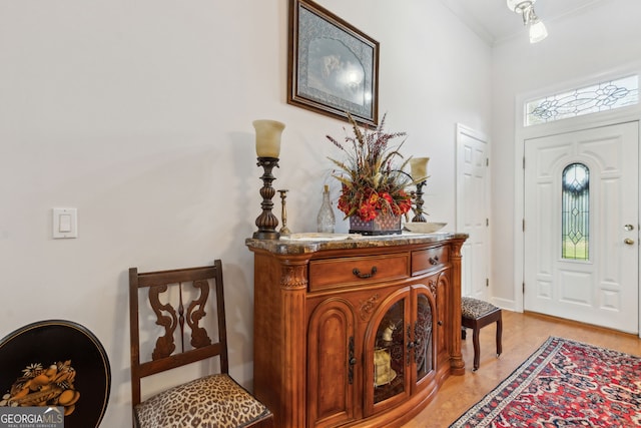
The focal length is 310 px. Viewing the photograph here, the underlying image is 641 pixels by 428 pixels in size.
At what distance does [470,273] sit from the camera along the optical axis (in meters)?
3.48

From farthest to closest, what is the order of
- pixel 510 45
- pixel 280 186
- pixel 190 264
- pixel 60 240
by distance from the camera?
1. pixel 510 45
2. pixel 280 186
3. pixel 190 264
4. pixel 60 240

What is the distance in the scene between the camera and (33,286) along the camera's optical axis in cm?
115

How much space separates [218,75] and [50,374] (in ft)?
4.67

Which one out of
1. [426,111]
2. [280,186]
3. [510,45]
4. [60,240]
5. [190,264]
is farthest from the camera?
[510,45]

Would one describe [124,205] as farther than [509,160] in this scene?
No

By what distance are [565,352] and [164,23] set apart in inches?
144

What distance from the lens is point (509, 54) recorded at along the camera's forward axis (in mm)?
3771

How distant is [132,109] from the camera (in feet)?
4.42

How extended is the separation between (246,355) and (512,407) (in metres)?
1.61

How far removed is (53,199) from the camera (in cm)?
118

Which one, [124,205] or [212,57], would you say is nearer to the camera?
[124,205]

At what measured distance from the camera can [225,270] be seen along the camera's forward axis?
5.31ft

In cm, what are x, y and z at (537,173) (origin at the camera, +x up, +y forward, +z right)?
(47, 356, 252)

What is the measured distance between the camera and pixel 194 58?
1.52 metres

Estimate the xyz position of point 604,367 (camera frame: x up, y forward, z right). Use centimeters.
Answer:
(-116, 232, 215)

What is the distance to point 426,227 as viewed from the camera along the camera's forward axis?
2.15 metres

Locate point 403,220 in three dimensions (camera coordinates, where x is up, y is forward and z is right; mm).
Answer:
(-53, 2699, 728)

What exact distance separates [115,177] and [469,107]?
351cm

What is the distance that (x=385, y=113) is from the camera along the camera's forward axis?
2.50 meters

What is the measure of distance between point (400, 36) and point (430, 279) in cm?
207

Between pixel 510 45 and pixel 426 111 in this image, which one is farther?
pixel 510 45

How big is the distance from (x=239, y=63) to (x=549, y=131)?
11.6ft
